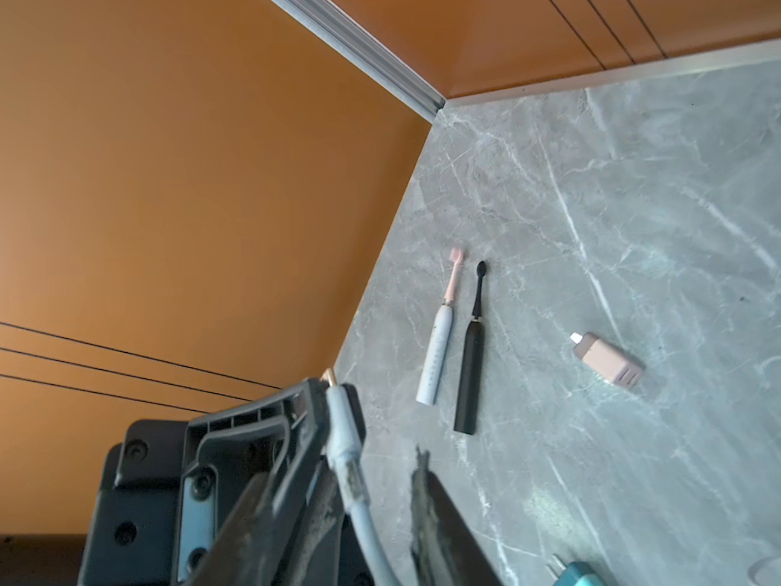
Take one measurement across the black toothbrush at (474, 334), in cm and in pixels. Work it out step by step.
Physical size ≈ 21.7 cm
Endpoints: (464, 432), (482, 261)
Apparent size = √((482 - 464)² + (432 - 261)²) = 172 px
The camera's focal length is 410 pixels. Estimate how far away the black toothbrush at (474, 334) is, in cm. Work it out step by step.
Depth = focal length × physical size / apparent size = 410 × 21.7 / 172 = 51.7 cm
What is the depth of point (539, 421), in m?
0.452
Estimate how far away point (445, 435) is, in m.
0.548
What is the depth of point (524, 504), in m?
0.438
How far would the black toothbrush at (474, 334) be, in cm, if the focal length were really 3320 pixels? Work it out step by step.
Depth = focal length × physical size / apparent size = 3320 × 21.7 / 172 = 418.9 cm
